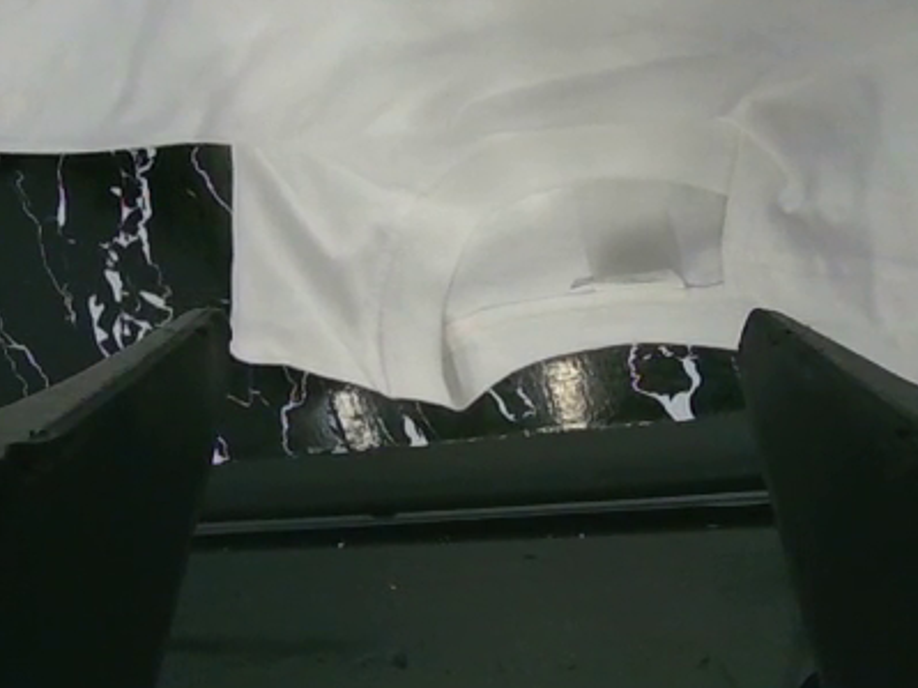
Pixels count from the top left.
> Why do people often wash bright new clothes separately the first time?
The dye may run and stain other clothes.
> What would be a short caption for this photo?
White garment on a black marbled surface
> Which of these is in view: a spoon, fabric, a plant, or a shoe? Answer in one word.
Fabric
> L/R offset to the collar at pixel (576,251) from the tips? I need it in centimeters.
right 3.0 cm
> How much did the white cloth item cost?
The photo doesn't show a price, so I can't tell.
